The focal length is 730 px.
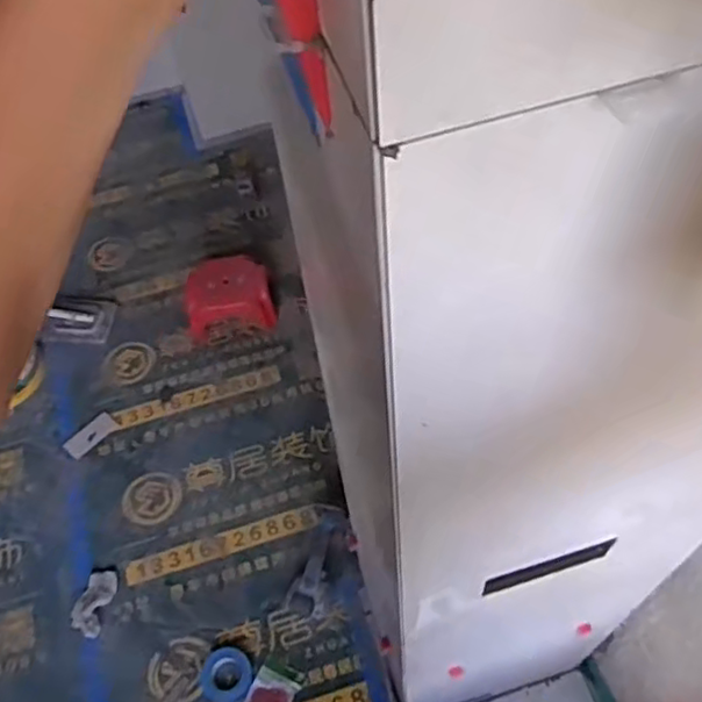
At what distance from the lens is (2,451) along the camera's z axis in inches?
81.21

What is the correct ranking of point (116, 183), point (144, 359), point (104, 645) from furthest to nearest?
point (116, 183) > point (144, 359) > point (104, 645)

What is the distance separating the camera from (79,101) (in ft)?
0.698

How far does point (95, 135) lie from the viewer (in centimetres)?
23.1

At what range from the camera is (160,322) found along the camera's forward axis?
2312 millimetres

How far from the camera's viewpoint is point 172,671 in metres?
1.758

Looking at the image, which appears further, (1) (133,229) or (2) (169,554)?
(1) (133,229)

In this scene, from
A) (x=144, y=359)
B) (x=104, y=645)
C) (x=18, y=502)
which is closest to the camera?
(x=104, y=645)

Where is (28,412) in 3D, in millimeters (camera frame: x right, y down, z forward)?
(-937, 178, 2133)

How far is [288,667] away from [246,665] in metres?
0.102

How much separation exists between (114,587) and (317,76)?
1.808 meters

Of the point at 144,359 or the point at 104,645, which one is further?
the point at 144,359

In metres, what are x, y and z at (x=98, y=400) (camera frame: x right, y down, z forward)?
(-0.744, 0.146, 2.161)

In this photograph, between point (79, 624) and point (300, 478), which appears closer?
point (79, 624)

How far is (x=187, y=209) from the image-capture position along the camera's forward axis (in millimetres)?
2683

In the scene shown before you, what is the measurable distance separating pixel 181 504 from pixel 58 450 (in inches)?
15.38

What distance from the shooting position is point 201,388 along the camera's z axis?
220.8cm

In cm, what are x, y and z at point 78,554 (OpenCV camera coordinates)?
(-71.2, 53.3, 190.7)

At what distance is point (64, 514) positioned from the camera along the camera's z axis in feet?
6.469

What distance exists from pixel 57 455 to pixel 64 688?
0.623 m

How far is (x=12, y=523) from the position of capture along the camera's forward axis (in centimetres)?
197.4

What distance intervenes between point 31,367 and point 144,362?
0.322m

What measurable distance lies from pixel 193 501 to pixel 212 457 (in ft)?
0.453
